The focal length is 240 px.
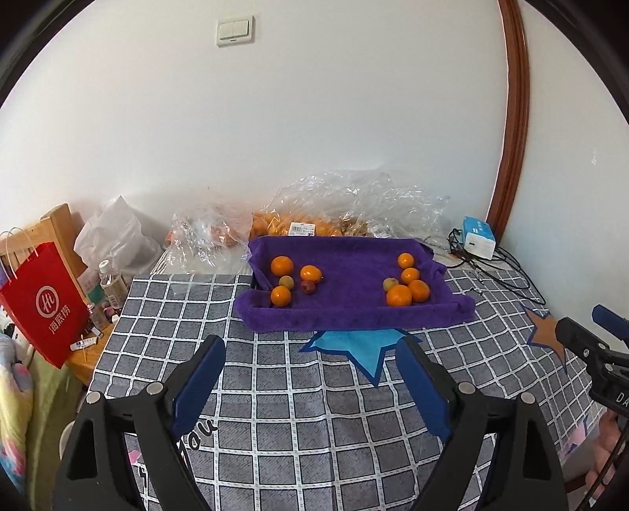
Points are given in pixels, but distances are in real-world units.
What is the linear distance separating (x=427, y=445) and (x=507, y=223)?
0.736 meters

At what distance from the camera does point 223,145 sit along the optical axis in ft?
1.647

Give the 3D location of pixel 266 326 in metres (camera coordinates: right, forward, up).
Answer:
(-0.061, 0.322, -0.074)

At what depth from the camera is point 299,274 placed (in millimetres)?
428

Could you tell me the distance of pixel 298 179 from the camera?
0.568 m

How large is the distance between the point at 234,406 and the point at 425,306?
11.50 inches

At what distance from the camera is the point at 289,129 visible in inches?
19.43

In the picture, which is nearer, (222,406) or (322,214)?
(222,406)

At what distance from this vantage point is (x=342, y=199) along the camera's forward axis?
1.811ft

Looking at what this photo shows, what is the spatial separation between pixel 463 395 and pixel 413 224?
56.0 centimetres

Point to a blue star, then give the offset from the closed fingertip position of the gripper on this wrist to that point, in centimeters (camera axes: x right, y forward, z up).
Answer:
(354, 350), offset (5.9, 18.1, -7.1)

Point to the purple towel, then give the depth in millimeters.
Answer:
(354, 311), 321 millimeters

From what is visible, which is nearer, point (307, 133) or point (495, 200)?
point (307, 133)

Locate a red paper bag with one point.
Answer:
[43,303]

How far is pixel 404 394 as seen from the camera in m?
0.254

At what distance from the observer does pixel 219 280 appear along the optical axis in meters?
0.403

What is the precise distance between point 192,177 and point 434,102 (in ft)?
2.171

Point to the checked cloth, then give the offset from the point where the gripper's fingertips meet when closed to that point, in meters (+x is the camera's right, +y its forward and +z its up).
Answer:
(275, 393), offset (-0.041, 0.123, -0.106)

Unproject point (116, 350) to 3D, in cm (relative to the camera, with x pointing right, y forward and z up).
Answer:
(-29.4, 26.3, -11.7)

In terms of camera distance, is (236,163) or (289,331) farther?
(236,163)

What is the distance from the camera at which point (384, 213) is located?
0.544 meters
